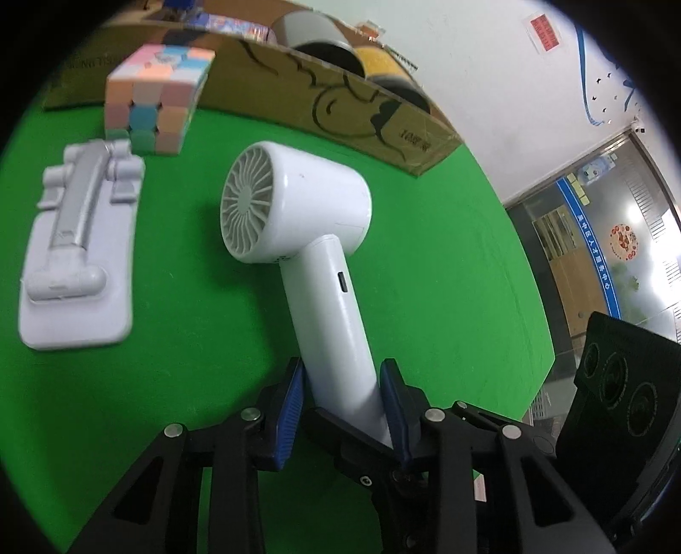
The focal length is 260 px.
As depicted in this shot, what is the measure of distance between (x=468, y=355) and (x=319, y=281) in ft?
0.649

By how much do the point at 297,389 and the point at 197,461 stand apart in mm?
51

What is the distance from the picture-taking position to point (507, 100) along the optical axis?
88.9 cm

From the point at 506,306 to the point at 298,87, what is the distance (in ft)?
1.267

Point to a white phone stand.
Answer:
[81,252]

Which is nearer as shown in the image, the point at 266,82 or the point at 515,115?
the point at 266,82

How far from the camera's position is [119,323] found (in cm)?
8.1

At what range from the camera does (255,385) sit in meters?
0.118

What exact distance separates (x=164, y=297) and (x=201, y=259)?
0.095ft

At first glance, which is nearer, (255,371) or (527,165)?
(255,371)

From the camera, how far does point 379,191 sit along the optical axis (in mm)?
240

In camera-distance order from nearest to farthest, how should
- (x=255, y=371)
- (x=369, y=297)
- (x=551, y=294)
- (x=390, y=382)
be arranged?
(x=390, y=382)
(x=255, y=371)
(x=369, y=297)
(x=551, y=294)

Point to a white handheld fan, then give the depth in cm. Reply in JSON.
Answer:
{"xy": [298, 205], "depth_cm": 9.3}

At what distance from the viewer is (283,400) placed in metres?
0.086

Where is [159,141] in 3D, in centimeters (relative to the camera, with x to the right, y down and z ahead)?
(-10.3, -8.6, 10.2)

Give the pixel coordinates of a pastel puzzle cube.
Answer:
[158, 98]

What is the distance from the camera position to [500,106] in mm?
943

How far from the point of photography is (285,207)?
0.296ft

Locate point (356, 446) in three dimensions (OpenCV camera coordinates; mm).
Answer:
(5, 59, 89)

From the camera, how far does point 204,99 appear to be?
13.2 cm
